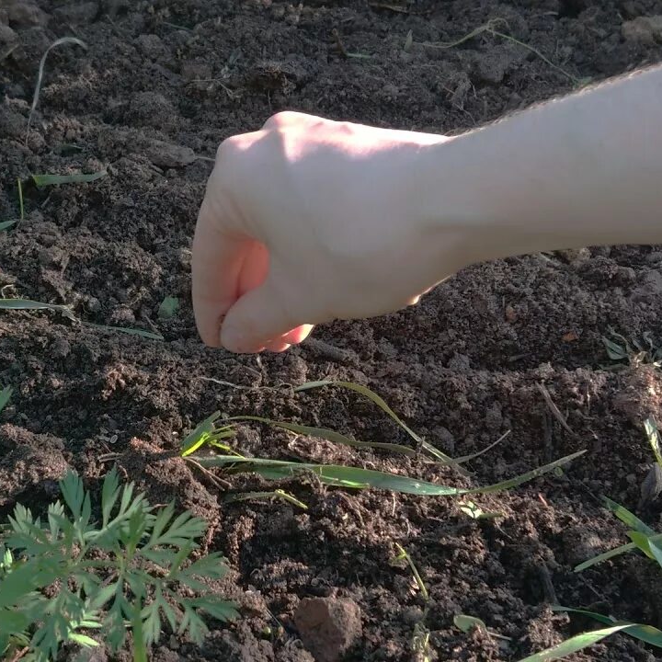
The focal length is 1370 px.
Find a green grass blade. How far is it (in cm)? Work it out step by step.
Position in the image: (367, 476)
Endpoints: (193, 459), (578, 455)
Size in the image = √((578 - 193)² + (459 - 455)²) = 385 px
Actual size ≈ 18.0 cm
Distance = focal length × actual size / size in the image = 1370 × 18.0 / 385 = 64.1 cm
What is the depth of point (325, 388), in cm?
69.5
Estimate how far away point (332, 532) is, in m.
0.62
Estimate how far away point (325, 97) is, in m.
0.90
